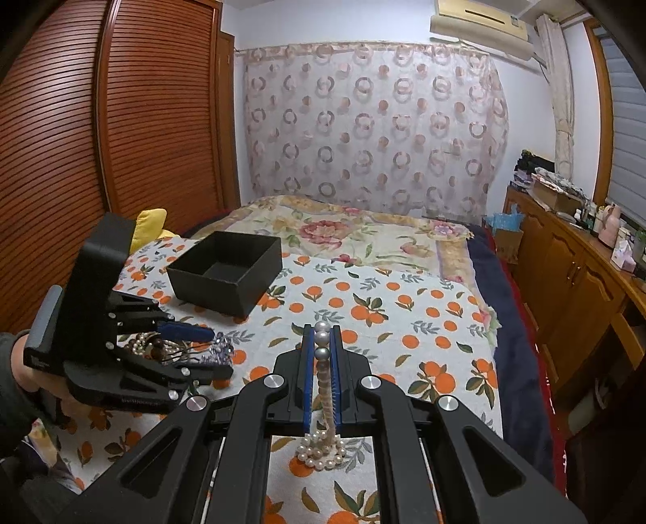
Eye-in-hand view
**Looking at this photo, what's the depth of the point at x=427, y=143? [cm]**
168.3 cm

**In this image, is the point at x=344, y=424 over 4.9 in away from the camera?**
no

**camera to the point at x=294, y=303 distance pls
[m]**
0.333 m

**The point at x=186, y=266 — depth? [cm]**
34.0 cm

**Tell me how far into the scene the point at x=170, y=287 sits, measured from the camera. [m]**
0.357 m

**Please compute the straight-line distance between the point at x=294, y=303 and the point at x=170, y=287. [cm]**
21.5 cm

